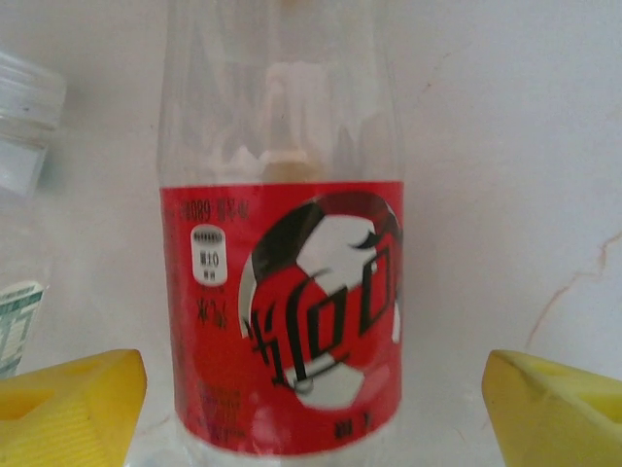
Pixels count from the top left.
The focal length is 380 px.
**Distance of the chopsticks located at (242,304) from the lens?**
I'd need a view that shows the chopsticks, and this one doesn't.

